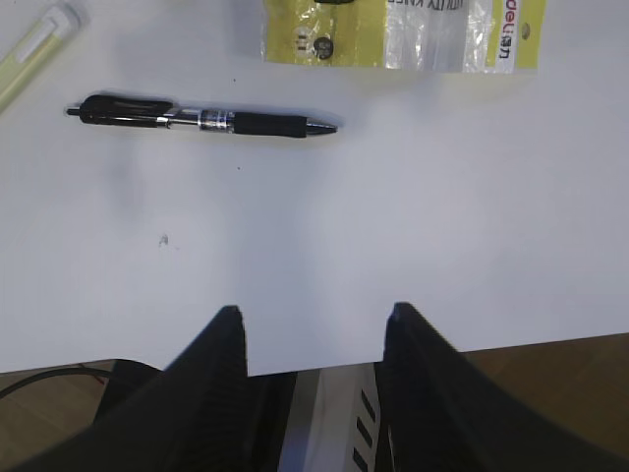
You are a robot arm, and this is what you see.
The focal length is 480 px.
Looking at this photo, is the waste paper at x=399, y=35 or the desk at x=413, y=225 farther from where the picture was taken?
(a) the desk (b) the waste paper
a

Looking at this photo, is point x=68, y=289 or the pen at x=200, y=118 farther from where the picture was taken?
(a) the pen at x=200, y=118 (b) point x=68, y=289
b

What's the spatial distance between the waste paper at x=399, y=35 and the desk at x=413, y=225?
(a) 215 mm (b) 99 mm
b

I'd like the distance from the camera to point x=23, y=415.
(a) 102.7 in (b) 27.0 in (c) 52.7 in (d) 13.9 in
c

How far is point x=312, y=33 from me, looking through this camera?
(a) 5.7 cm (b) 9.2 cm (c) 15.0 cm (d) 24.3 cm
d

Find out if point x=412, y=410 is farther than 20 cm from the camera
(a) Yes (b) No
b

